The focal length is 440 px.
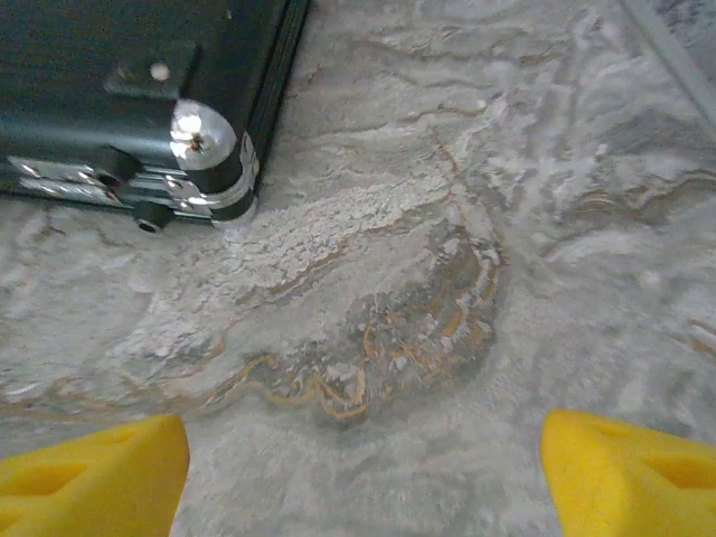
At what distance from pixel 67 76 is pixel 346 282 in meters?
0.121

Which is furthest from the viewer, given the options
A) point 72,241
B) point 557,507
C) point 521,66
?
point 521,66

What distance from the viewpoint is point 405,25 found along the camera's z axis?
25.0 centimetres

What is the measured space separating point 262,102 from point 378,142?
0.204 feet

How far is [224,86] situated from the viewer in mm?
147

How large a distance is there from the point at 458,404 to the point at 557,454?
7.9cm

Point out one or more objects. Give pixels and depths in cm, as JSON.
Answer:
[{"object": "flat black case", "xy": [135, 78], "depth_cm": 14.0}]

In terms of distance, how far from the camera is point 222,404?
0.534ft

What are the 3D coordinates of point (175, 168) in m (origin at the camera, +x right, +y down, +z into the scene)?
(-0.062, -0.034, 0.147)

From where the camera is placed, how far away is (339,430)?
0.525 ft

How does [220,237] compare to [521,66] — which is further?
[521,66]

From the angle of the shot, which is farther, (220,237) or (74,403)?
(220,237)

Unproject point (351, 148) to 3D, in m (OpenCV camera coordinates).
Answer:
(-0.004, -0.059, 0.213)

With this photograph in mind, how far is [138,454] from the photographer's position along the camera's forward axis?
76 millimetres

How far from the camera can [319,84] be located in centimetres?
22.9

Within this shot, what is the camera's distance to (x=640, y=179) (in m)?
0.210

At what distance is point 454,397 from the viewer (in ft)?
0.544

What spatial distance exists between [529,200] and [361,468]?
5.43 inches
